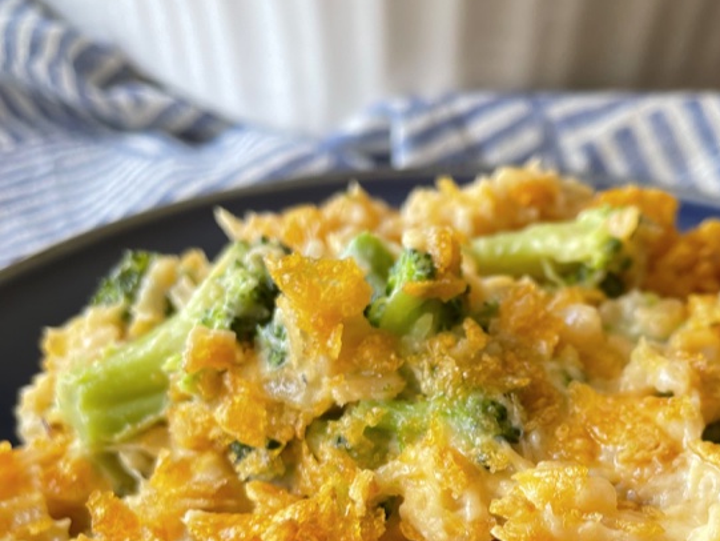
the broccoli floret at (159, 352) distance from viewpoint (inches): 11
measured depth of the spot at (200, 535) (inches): 10
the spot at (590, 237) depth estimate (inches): 11
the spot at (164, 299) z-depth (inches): 11
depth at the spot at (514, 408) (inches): 10
